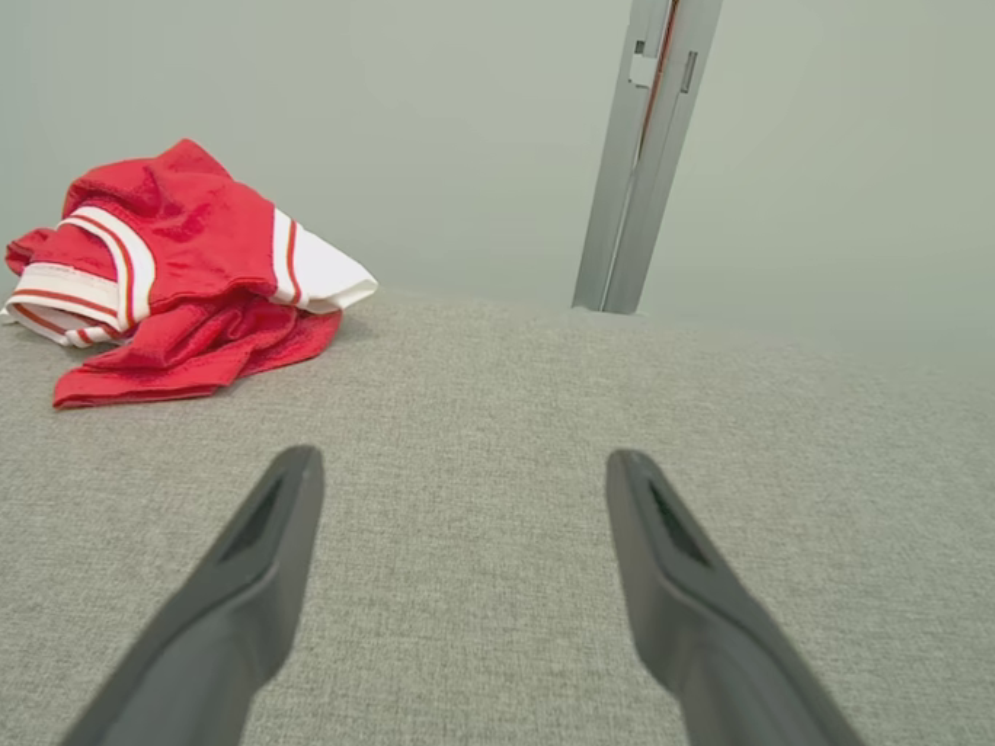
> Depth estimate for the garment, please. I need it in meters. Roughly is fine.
0.35 metres
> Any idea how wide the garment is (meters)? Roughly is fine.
0.15 metres
